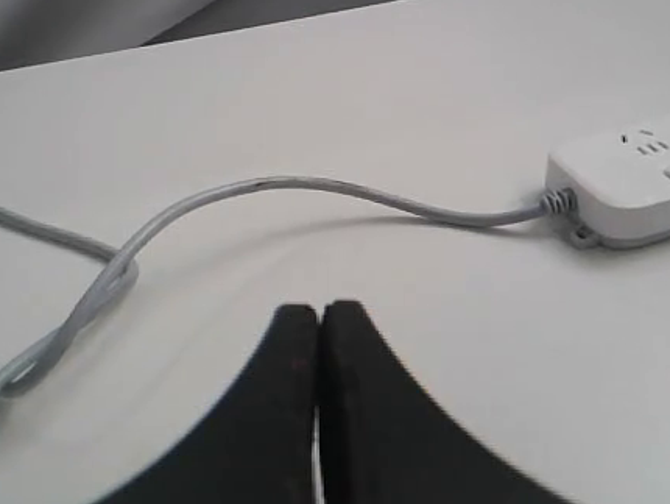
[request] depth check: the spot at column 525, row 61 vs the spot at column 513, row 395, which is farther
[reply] The spot at column 525, row 61.
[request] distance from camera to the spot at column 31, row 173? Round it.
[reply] Close to 19 in.
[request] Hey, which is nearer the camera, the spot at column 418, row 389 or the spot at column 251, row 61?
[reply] The spot at column 418, row 389, it seems.
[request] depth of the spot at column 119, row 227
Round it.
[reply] The camera is 17 in from the spot at column 119, row 227.
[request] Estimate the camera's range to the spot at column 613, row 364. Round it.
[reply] 13 in, roughly.
